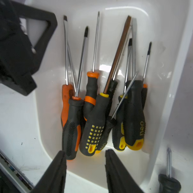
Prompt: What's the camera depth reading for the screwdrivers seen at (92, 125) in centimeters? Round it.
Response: Roughly 16 centimetres.

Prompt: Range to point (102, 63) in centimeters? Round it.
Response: Roughly 17 centimetres.

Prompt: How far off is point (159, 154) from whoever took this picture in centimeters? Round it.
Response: Roughly 19 centimetres.

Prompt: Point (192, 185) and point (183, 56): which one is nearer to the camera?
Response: Point (183, 56).

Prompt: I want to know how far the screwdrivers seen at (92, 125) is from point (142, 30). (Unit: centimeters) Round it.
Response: Roughly 14 centimetres.

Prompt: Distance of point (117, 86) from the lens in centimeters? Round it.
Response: Roughly 17 centimetres.

